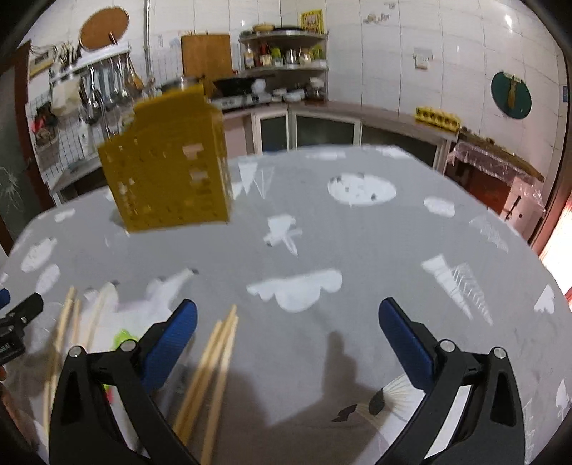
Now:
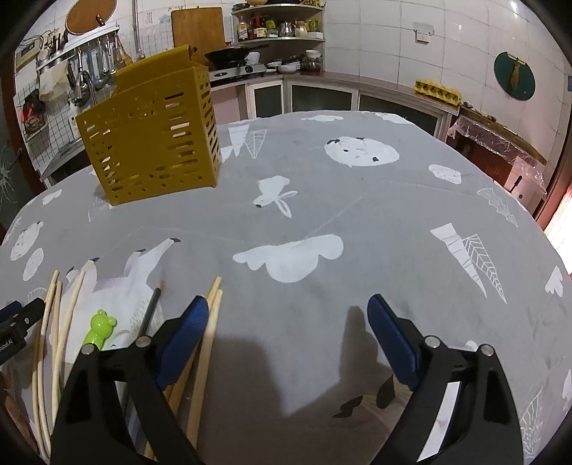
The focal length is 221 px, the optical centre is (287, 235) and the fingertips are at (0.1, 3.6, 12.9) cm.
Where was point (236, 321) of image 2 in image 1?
[250, 343]
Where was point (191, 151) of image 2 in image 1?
[207, 189]
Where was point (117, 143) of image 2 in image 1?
[136, 175]
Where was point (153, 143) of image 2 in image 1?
[170, 179]
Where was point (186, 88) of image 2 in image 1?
[204, 132]
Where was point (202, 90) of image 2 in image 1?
[218, 133]
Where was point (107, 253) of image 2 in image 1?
[128, 279]
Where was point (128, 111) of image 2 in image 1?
[147, 147]
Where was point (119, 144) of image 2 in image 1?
[138, 176]
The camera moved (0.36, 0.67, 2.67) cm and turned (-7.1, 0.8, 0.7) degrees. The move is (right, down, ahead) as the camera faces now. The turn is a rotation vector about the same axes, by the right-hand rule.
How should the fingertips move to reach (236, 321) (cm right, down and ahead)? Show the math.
Same point in image 1: (250, 343)
Lens distortion: small
Without the rotation = (250, 343) rotated by (7.1, -0.8, -0.7) degrees = (250, 311)
Disparity in x = 250 - 236 = 14 px
Pixels from centre = 250 - 287 = -37 px
Depth = (focal length * move right - pixels from centre * move ahead) / disparity = (221 * 0.36 - (-37) * 2.67) / 14 = (79.56 - (-98.79)) / 14 = 178.35 / 14 = 12.7 cm
Right of the camera ~ -3.2 cm
Down from the camera ~ 5.4 cm
Offset = (right, down, depth) - fingertips = (-3.2, 5.4, 12.7) - (0.1, 3.6, 12.9) = (-3.3, 1.8, -0.2) cm
Between the fingers? maybe
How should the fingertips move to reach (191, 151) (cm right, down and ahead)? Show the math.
Same point in image 1: (207, 189)
Lens distortion: too large to triangulate
Depth by eye ~ 19.9 cm
Right of the camera ~ -9.7 cm
Down from the camera ~ -8.5 cm
Offset = (right, down, depth) - fingertips = (-9.7, -8.5, 19.9) - (0.1, 3.6, 12.9) = (-9.8, -12.1, 7.0) cm
Between the fingers? no
